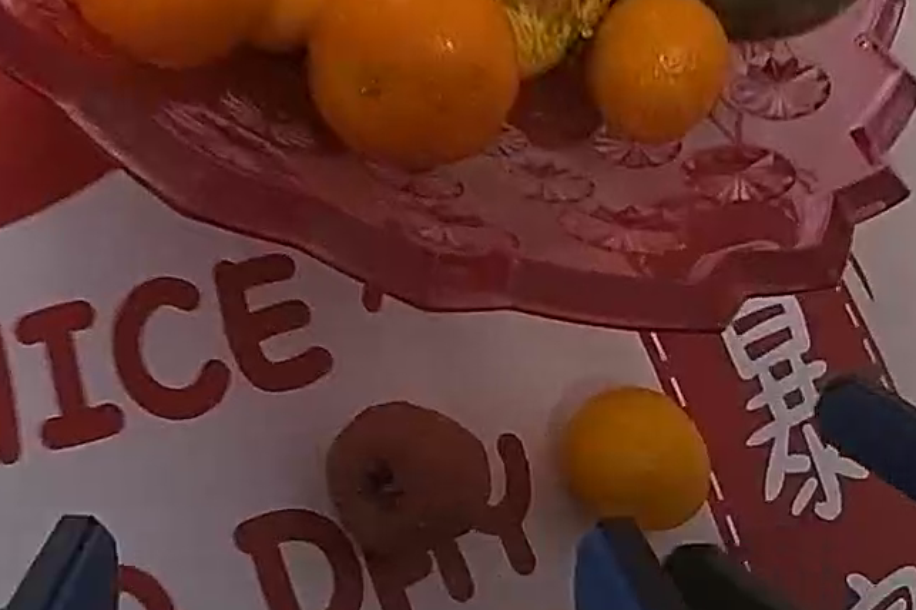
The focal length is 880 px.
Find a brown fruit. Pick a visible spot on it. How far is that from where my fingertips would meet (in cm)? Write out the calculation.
Where the fingertips would meet: pixel (332, 541), depth ≈ 13.1 cm
Brown fruit: pixel (408, 475), depth ≈ 16.5 cm
Forward = object depth - fingertip depth = 16.5 - 13.1 = 3.4 cm
Right of the fingertips ≈ 1.4 cm
Down from the fingertips ≈ -0.4 cm
Total distance = √(forward² + right² + down²) = √(3.4² + 1.4² + (-0.4)²) = 3.7 cm
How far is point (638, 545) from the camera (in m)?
0.11
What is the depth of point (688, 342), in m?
0.23
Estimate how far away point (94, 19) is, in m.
0.15
